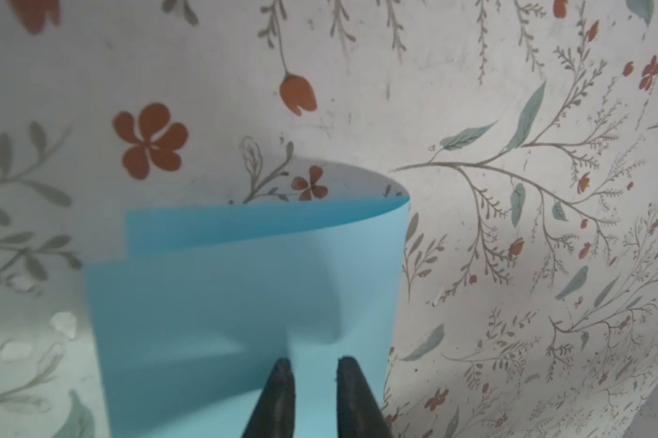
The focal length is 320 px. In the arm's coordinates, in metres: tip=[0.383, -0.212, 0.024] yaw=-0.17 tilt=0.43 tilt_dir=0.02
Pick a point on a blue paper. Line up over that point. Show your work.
Blue paper: pixel (237, 287)
Going straight down, the gripper lands at: (295, 334)
Offset right in the image ≈ -0.017 m
Offset up in the image ≈ 0.022 m
Image right, in the arm's axes = (cos(yaw), sin(yaw)) = (cos(-0.17), sin(-0.17)) = (0.986, -0.169)
Image up, in the arm's axes = (-sin(yaw), cos(yaw)) = (0.169, 0.986)
Move = offset right * image right + offset up * image up = -0.017 * (0.986, -0.169) + 0.022 * (0.169, 0.986) = (-0.013, 0.025) m
New position = tip + move = (0.383, -0.212) + (-0.013, 0.025) = (0.370, -0.187) m
Distance to move = sqrt((-0.013)^2 + 0.025^2) = 0.028 m
Lined up already (within 0.02 m)? 0.028 >= 0.02, so no
